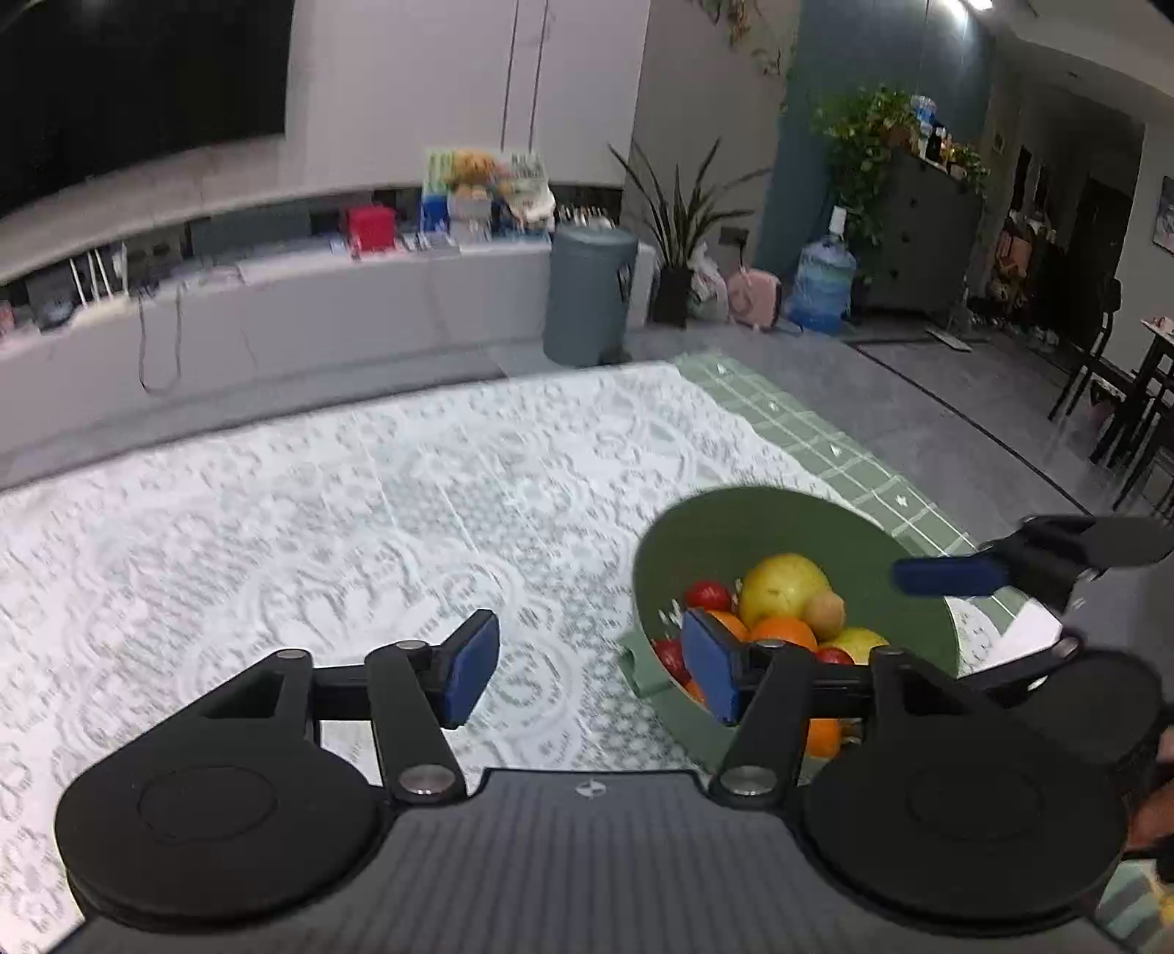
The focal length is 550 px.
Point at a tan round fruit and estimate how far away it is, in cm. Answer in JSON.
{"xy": [825, 614], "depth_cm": 27.9}
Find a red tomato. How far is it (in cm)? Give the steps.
Pixel: (706, 594)
Edges: (685, 593), (732, 597)
Span in the image = √((732 - 685)² + (597 - 593)²) = 47 px
True span ≈ 3.0 cm
Depth = focal length × true span / span in the image = 550 × 3.0 / 47 = 35.1 cm
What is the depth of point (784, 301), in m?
2.321
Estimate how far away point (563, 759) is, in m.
0.264
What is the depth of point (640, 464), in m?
0.494
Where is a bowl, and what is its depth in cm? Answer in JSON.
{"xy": [715, 534], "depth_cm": 34.2}
